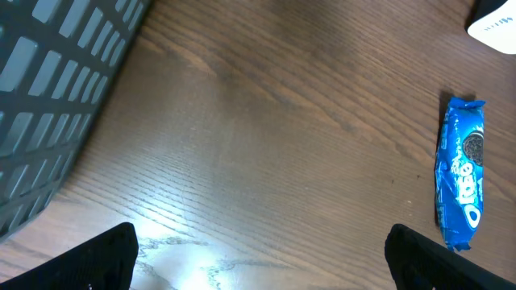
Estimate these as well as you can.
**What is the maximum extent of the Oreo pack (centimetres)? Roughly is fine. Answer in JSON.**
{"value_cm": 20}

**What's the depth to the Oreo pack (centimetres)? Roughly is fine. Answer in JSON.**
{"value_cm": 33}

